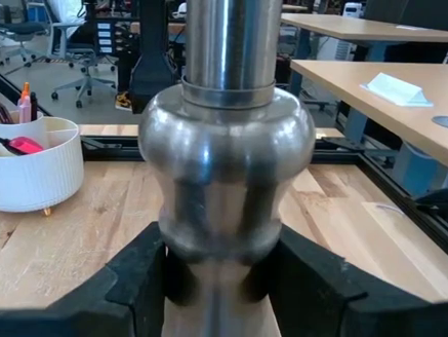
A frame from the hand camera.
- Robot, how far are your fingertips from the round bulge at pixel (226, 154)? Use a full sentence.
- The distance separating the round bulge at pixel (226, 154) from the fingertips is 5.0 centimeters.
